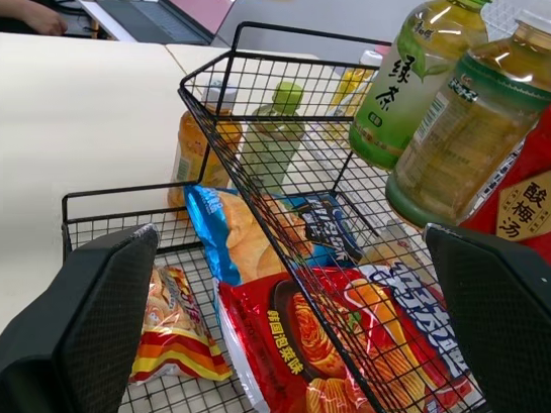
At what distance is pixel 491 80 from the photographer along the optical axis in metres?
0.220

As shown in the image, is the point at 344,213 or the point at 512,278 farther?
the point at 344,213

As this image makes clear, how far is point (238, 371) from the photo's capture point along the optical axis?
266 mm

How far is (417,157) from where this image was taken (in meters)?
0.271

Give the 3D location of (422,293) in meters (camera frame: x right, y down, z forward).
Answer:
(0.127, 0.076, 0.346)

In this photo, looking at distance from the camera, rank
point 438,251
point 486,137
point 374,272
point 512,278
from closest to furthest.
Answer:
point 512,278 → point 438,251 → point 486,137 → point 374,272

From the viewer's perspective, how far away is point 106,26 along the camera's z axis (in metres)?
1.043

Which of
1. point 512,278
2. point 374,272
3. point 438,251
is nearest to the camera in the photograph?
point 512,278

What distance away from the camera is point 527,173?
21.1cm

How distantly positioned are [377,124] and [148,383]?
27.6 cm

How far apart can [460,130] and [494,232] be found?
63 millimetres

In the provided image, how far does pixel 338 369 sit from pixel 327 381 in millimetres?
13

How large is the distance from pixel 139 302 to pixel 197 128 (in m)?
0.311

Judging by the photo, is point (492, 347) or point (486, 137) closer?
point (492, 347)

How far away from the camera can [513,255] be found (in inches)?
2.97

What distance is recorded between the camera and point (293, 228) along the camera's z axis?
351 millimetres

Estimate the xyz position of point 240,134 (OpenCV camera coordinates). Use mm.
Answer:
(-33, -67, 370)

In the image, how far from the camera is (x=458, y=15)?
273mm

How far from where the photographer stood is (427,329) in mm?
321

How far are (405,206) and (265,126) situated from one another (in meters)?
0.161

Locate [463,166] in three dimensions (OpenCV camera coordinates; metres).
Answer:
(0.119, -0.026, 0.252)

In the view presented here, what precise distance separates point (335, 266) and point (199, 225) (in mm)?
127
